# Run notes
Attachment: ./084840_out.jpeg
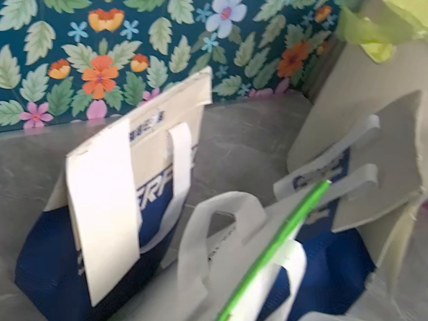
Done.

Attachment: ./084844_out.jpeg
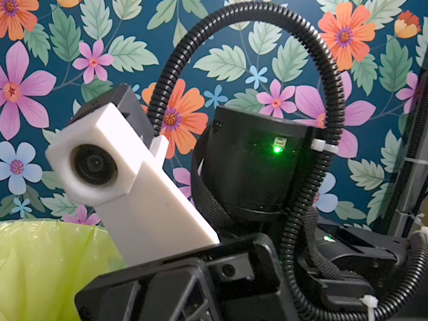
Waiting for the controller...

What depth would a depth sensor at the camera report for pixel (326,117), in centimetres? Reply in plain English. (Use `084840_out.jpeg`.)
The z-distance from the camera to pixel (326,117) is 68.1 cm.
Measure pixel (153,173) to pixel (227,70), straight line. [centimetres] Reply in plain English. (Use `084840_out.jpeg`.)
The segment joining pixel (153,173) and pixel (227,70) has a length of 50.8 cm.
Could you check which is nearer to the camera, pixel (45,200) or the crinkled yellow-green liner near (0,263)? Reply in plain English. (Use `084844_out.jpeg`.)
In the depth comparison of pixel (45,200) and the crinkled yellow-green liner near (0,263), the closer one is the crinkled yellow-green liner near (0,263).
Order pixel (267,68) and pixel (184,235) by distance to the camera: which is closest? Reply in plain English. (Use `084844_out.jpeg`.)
Weighing pixel (267,68) against pixel (184,235) for camera distance, the nearer is pixel (184,235).
